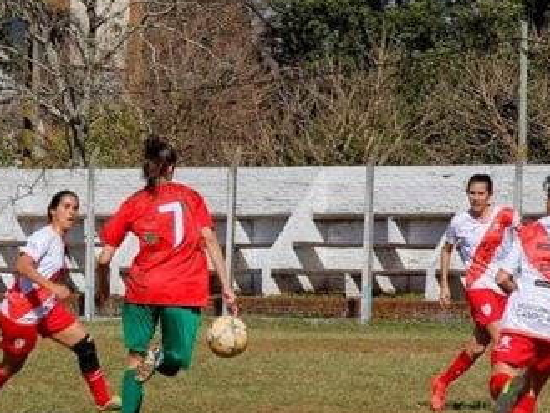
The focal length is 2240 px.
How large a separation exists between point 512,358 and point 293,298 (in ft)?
72.2

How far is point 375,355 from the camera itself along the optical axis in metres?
24.4

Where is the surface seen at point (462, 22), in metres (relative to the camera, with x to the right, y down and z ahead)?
(5.47, -5.38, 65.94)

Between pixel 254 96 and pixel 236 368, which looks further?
pixel 254 96

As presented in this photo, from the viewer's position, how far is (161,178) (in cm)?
1372

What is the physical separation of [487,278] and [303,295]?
18.5 m

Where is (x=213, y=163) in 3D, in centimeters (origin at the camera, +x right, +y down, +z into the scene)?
(-146, -103, 5305)

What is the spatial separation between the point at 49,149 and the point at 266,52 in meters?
20.4

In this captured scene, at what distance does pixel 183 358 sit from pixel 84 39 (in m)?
30.0

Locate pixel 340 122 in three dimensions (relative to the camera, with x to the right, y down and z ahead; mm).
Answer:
(1387, -1782, 47929)

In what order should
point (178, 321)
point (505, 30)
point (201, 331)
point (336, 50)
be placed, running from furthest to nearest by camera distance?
point (336, 50)
point (505, 30)
point (201, 331)
point (178, 321)

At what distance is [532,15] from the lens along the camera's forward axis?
5173 cm

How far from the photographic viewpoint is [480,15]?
64301 millimetres

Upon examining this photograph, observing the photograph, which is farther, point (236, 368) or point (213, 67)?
point (213, 67)

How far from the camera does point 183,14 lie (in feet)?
162

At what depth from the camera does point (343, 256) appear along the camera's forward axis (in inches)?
1404

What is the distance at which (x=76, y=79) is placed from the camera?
4428 centimetres

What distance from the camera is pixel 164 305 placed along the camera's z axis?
44.9ft

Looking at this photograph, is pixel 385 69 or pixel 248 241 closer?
pixel 248 241

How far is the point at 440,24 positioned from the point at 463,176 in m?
33.0

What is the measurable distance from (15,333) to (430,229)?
64.4ft

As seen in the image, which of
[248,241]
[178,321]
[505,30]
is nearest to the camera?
[178,321]

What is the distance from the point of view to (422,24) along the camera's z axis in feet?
219
